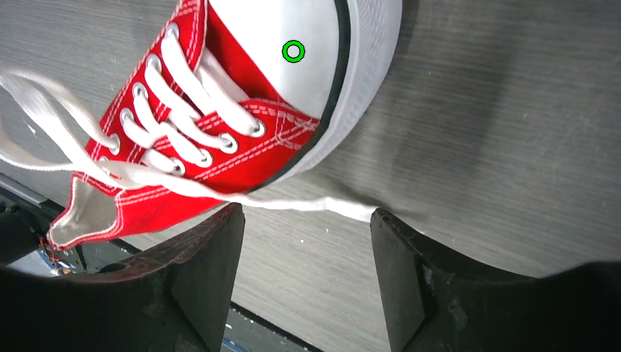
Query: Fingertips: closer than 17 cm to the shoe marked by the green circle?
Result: yes
